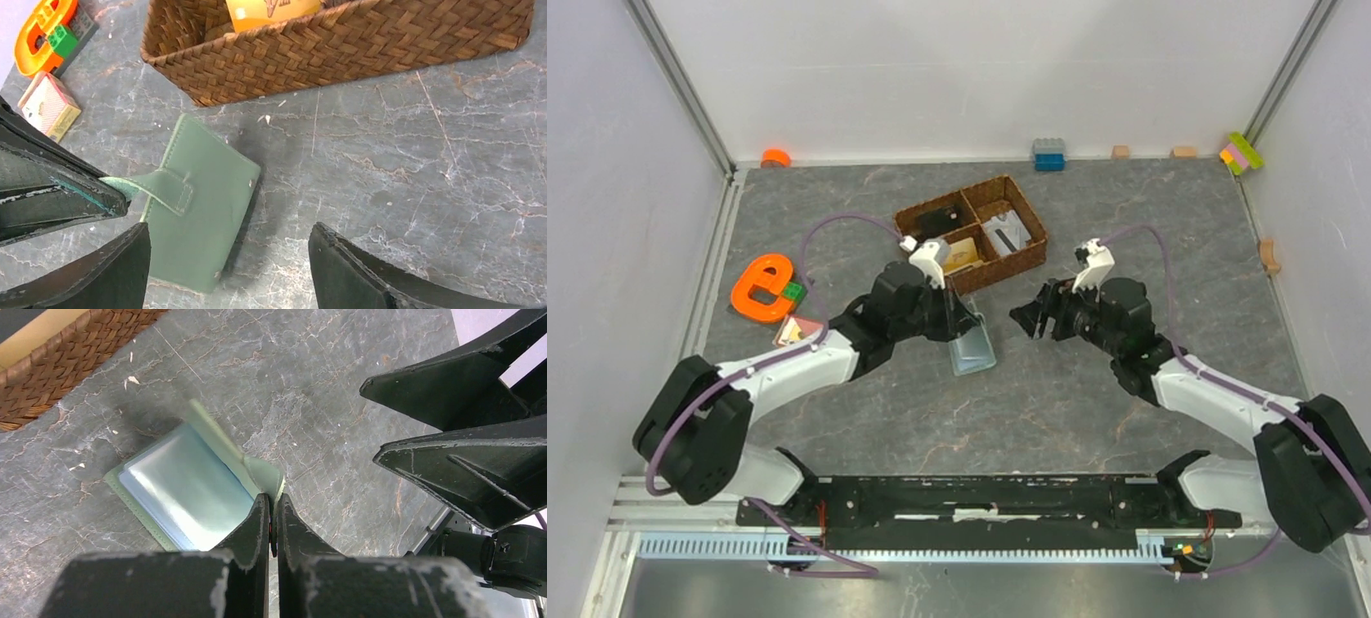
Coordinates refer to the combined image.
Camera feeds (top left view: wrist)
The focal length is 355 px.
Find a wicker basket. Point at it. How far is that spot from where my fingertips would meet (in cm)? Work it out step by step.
Where the fingertips would meet: at (229, 230), depth: about 15.0 cm
Wicker basket: at (347, 40), depth: about 22.5 cm
Ahead = object depth - fingertip depth = 22.5 - 15.0 = 7.5 cm
Right of the fingertips: about 7.4 cm
Down from the fingertips: about -11.1 cm
Straight-line distance = sqrt(ahead^2 + right^2 + down^2) = sqrt(7.5^2 + 7.4^2 + (-11.1)^2) = 15.3 cm
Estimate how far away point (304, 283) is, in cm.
25.0
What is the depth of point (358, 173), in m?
0.251
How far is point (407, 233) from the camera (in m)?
0.226
